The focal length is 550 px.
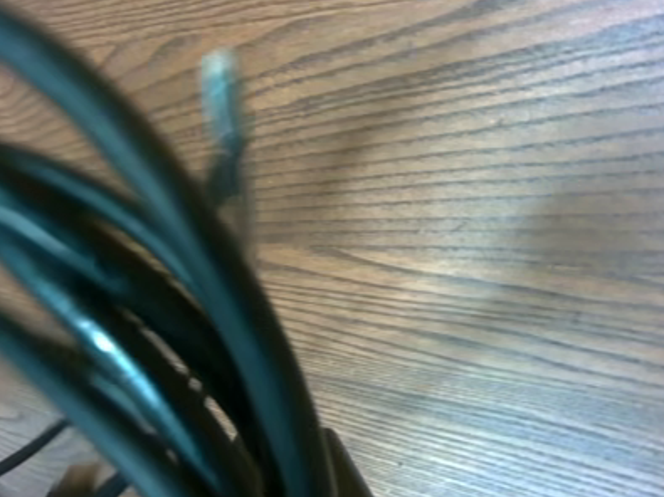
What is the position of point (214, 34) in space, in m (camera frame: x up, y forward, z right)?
(0.122, 0.308, -0.067)

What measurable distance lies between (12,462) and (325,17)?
44.8 centimetres

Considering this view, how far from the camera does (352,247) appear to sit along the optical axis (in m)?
0.290

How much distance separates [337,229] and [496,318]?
0.092 meters

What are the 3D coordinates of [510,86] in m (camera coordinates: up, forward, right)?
(0.072, 0.245, 0.078)

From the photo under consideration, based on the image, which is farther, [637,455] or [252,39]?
[252,39]

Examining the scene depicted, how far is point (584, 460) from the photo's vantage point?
255 millimetres

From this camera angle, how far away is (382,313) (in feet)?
0.945

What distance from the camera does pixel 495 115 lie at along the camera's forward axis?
250mm

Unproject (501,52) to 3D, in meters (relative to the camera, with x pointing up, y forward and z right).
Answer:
(0.086, 0.245, 0.075)

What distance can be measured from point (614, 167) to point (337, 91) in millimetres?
133

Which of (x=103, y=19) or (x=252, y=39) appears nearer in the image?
(x=252, y=39)

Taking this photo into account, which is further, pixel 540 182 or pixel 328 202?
pixel 328 202

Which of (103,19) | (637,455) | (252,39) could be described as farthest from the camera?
(103,19)

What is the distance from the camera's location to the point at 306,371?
0.313 m

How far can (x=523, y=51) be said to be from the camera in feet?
0.791

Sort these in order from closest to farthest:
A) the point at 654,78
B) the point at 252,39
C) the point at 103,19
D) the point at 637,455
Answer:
1. the point at 654,78
2. the point at 637,455
3. the point at 252,39
4. the point at 103,19

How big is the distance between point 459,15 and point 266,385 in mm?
231

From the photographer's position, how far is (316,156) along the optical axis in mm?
291

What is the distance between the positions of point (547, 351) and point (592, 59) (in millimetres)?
128

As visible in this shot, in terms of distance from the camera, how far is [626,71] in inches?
8.90

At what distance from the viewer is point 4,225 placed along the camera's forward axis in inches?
2.58

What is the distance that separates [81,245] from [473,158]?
0.711 ft
